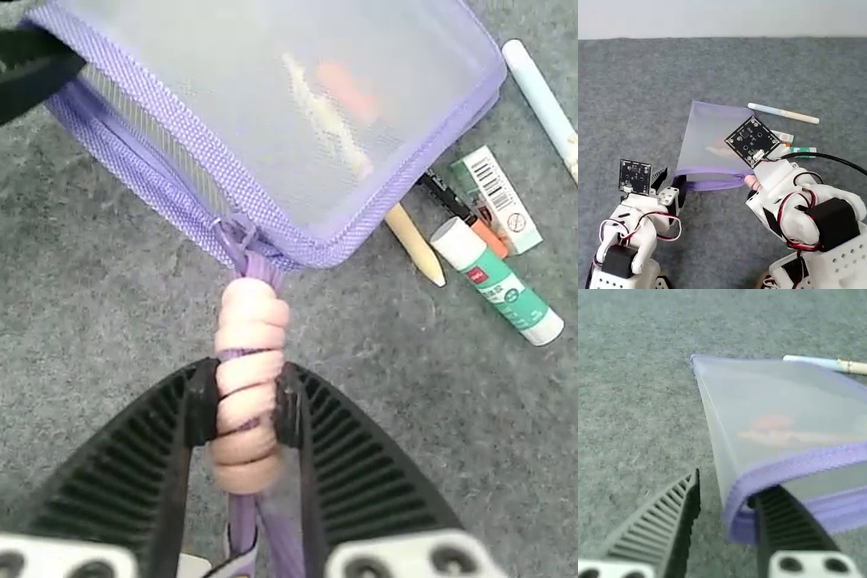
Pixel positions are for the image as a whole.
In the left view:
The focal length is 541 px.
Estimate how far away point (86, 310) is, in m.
0.262
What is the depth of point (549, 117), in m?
0.300
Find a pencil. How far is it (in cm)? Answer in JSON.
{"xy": [416, 240], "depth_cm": 28.3}
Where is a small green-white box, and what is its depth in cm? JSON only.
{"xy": [497, 199], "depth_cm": 28.4}
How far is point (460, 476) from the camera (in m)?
0.289
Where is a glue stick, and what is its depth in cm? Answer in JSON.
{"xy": [497, 282], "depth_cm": 27.9}
